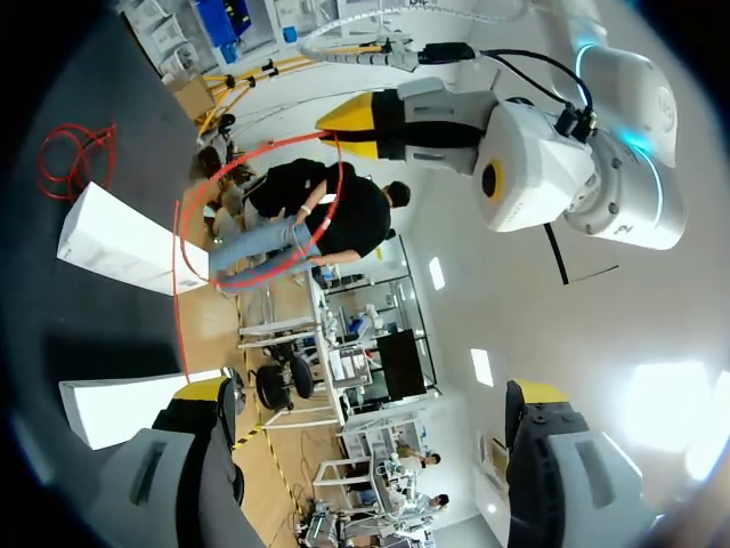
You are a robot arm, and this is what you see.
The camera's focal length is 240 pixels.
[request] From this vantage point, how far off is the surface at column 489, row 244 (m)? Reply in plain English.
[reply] Roughly 2.54 m from the viewpoint.
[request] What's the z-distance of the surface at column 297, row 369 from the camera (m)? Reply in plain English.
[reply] Somewhere near 1.60 m.
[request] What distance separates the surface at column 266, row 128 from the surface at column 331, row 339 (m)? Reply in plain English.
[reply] Straight line: 2.25 m.
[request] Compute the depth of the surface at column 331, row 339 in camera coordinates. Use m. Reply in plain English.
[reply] Depth: 1.78 m.
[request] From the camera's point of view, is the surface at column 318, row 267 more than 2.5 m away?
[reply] no
